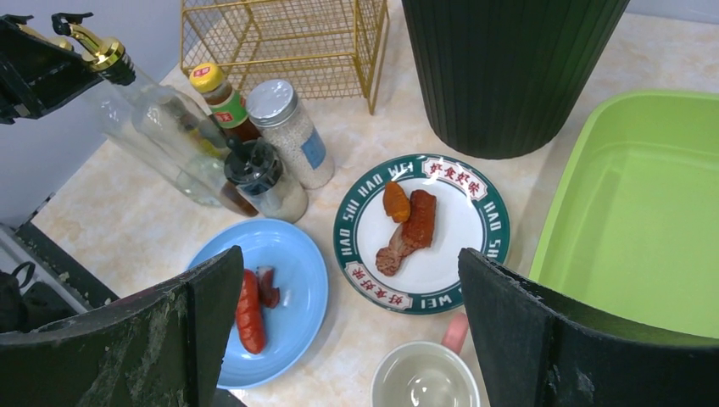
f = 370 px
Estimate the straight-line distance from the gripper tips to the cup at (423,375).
9.5 inches

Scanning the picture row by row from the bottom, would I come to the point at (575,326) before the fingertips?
yes

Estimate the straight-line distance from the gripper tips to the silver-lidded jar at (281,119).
10.9 inches

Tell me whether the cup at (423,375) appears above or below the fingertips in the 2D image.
below

